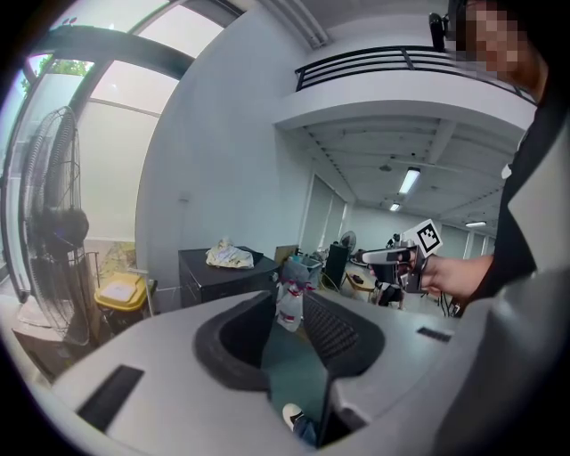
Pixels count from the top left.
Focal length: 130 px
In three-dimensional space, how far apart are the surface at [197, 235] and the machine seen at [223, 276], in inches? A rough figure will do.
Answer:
28 in.
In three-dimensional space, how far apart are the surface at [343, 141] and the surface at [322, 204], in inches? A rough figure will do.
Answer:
73 in.
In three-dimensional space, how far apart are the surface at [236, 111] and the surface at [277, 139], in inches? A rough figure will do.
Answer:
27 in.
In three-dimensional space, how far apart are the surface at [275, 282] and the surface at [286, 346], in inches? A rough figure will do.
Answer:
31 in.
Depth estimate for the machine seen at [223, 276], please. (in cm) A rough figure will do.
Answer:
65 cm.
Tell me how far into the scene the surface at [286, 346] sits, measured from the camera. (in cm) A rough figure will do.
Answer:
105 cm.
